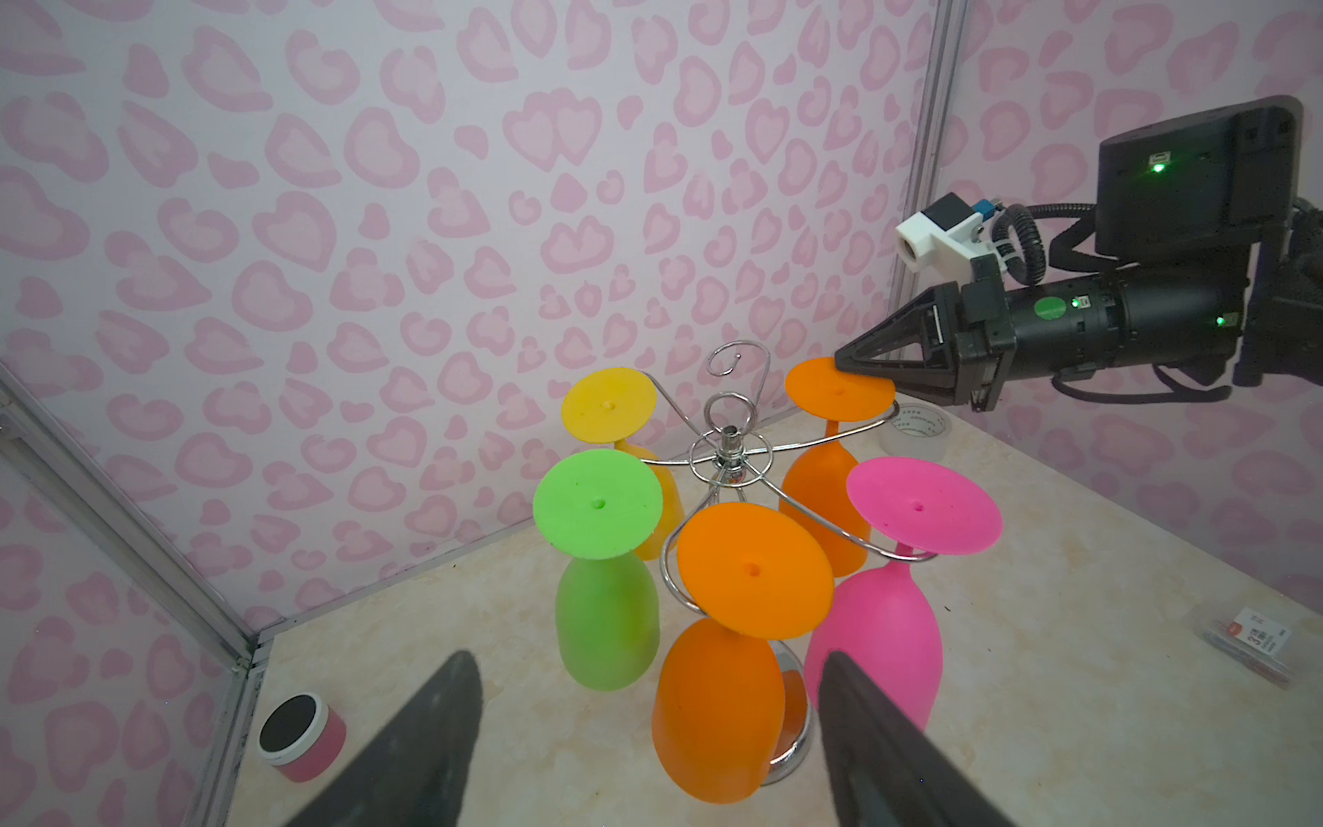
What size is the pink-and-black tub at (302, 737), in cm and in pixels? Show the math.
True size ≈ 8.0 cm
Edge pixels: (274, 710), (329, 765)
Apparent size = √((329 - 274)² + (765 - 710)²) = 78 px
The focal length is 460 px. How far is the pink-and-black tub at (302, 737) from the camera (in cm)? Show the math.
Depth = focal length · true size / apparent size = 460 · 8.0 / 78 = 47.2 cm
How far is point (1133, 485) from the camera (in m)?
0.659
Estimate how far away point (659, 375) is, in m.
0.767
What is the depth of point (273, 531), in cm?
62.0
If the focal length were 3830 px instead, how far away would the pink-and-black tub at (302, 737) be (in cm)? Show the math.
Depth = focal length · true size / apparent size = 3830 · 8.0 / 78 = 392.8 cm
